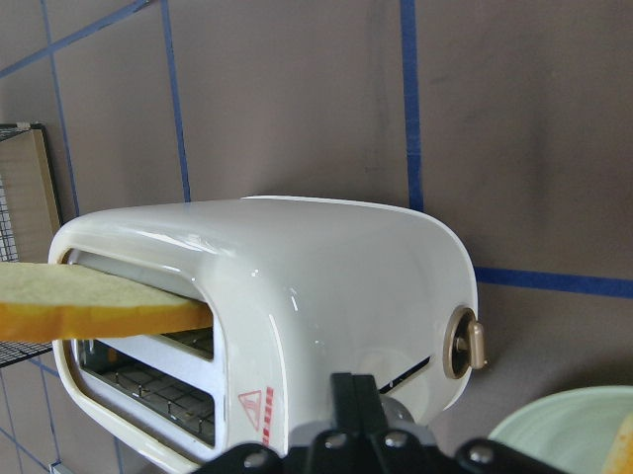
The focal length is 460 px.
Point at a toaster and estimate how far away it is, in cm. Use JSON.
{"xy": [317, 288], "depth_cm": 17.7}
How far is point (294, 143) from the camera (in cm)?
35.5
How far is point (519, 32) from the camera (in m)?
0.24
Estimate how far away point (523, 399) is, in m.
0.28
